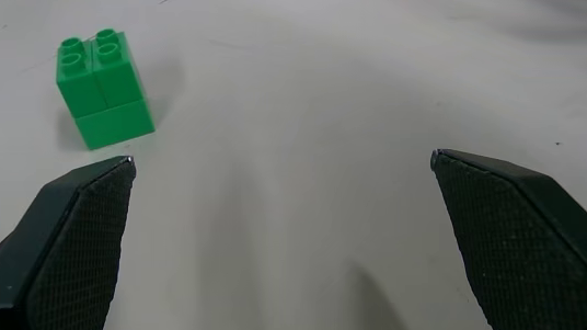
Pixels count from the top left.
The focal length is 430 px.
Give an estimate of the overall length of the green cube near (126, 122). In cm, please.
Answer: 3.0
